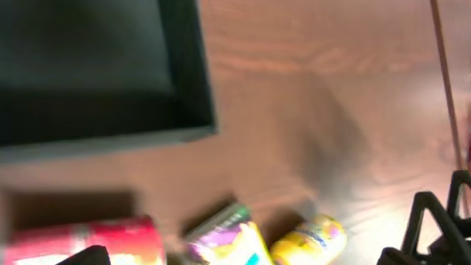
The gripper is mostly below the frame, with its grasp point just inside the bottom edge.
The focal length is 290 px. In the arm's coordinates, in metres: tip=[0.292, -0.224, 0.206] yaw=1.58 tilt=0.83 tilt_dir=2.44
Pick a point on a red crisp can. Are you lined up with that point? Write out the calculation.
Red crisp can: at (40, 247)
Spot straight below the gripper: (119, 224)
Offset right in the picture: about -0.051 m
Offset up in the picture: about -0.014 m
Picture right, in the arm's axes = (cos(yaw), sin(yaw)) = (cos(1.58), sin(1.58)) = (-0.009, 1.000)
Picture up, in the arm's axes = (-sin(yaw), cos(yaw)) = (-1.000, -0.009)
Move = offset right * picture right + offset up * picture up = -0.051 * (-0.009, 1.000) + (-0.014) * (-1.000, -0.009) = (0.014, -0.051) m
Goal = tip + move = (0.292, -0.224) + (0.014, -0.051) = (0.306, -0.275) m
Length of the move = sqrt(0.014^2 + (-0.051)^2) = 0.053 m
Lined up (within 0.02 m)? 0.053 >= 0.02, so no
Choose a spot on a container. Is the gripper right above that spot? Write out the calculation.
Container: at (302, 253)
Spot straight below the gripper: (119, 224)
Offset right in the picture: about 0.209 m
Offset up in the picture: about -0.042 m
Picture right, in the arm's axes = (cos(yaw), sin(yaw)) = (cos(1.58), sin(1.58)) = (-0.009, 1.000)
Picture up, in the arm's axes = (-sin(yaw), cos(yaw)) = (-1.000, -0.009)
Move = offset right * picture right + offset up * picture up = 0.209 * (-0.009, 1.000) + (-0.042) * (-1.000, -0.009) = (0.040, 0.209) m
Goal = tip + move = (0.292, -0.224) + (0.040, 0.209) = (0.332, -0.015) m
Length of the move = sqrt(0.040^2 + 0.209^2) = 0.213 m
Lined up (within 0.02 m)? 0.213 >= 0.02, so no
